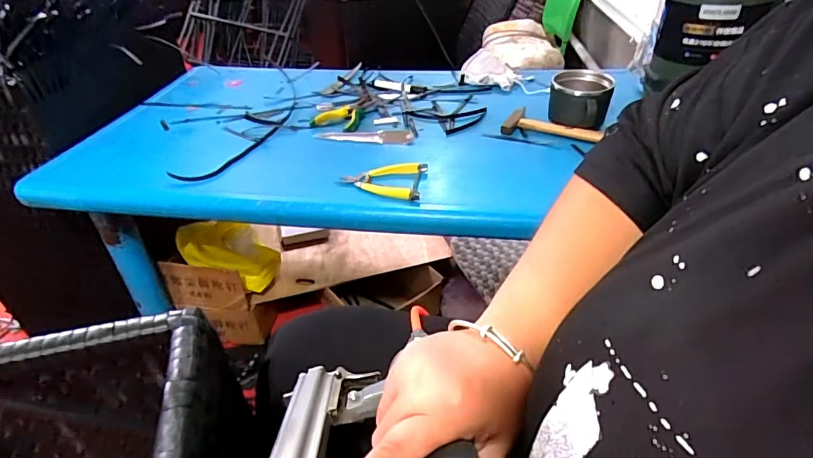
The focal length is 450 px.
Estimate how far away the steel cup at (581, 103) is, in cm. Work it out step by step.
Opposite edges: (549, 99), (611, 99)
Real size across the line of sight ≈ 11.4 cm
Size in pixels = 611 − 549 = 62 px
Depth = focal length × real size / size in pixels = 450 × 11.4 / 62 = 82.7 cm
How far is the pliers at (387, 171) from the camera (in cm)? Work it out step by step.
Opposite edges: (340, 181), (419, 181)
Real size across the line of sight ≈ 12.2 cm
Size in pixels = 419 − 340 = 79 px
Depth = focal length × real size / size in pixels = 450 × 12.2 / 79 = 69.5 cm
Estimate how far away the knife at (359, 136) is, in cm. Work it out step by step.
Opposite edges: (315, 136), (414, 137)
Real size across the line of sight ≈ 18.0 cm
Size in pixels = √((414 − 315)² + (137 − 136)²) = 99 px
Depth = focal length × real size / size in pixels = 450 × 18.0 / 99 = 81.8 cm
